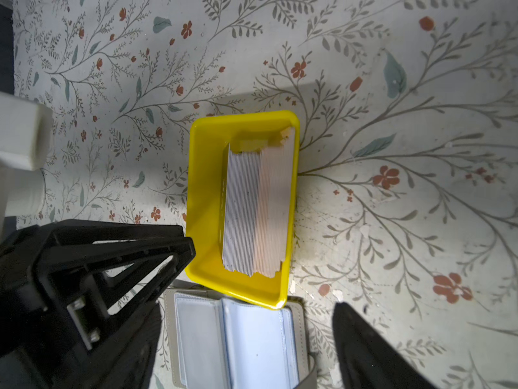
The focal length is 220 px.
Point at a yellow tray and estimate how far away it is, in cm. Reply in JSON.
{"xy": [261, 290], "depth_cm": 16.7}
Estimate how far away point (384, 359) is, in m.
0.064
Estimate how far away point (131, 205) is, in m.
0.292
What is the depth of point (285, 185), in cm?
14.6
